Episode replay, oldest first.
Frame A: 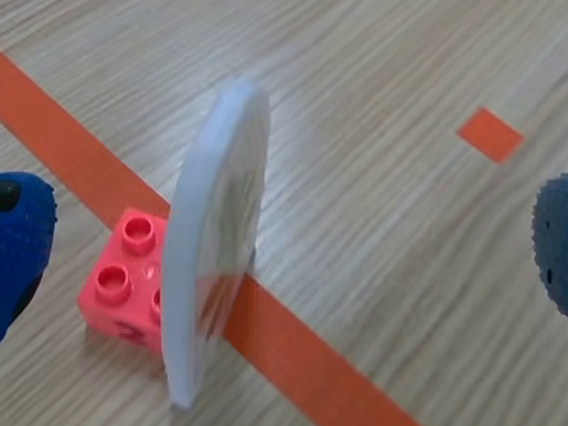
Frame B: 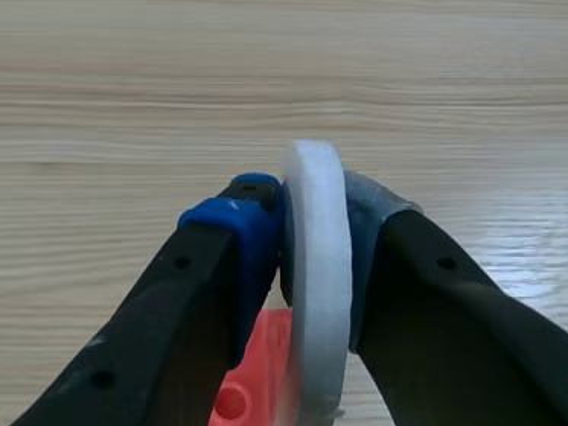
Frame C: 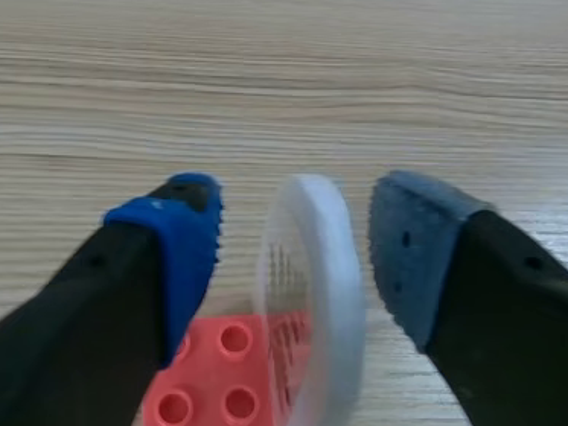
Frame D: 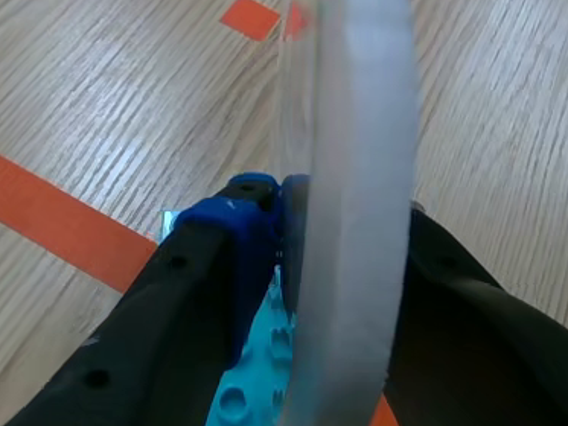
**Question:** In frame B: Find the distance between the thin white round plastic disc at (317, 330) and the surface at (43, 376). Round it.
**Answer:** Roughly 13 cm.

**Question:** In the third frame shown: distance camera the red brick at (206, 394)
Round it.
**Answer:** That's 14 cm.

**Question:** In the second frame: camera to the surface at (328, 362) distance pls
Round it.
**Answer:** That's 12 cm.

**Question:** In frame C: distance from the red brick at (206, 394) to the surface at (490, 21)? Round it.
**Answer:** About 20 cm apart.

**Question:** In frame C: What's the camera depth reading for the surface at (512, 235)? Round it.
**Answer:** Roughly 11 cm from the viewpoint.

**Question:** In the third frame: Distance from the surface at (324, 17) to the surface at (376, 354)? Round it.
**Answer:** Straight line: 14 cm.

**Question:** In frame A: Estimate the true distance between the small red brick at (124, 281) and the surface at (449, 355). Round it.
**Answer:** Around 10 cm.

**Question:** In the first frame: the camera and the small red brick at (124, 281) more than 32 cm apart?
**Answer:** Nope.

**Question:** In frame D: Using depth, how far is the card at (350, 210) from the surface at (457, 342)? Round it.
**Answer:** About 4 cm apart.

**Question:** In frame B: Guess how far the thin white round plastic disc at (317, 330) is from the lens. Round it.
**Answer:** 12 cm, roughly.

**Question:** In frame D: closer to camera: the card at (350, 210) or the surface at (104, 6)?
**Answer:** The card at (350, 210) is nearer the lens.

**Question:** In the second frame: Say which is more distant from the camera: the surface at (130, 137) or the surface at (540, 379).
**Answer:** The surface at (130, 137) is farther.

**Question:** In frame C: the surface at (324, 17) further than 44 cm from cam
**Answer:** Nope.

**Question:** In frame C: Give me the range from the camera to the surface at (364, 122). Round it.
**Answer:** 22 cm, roughly.

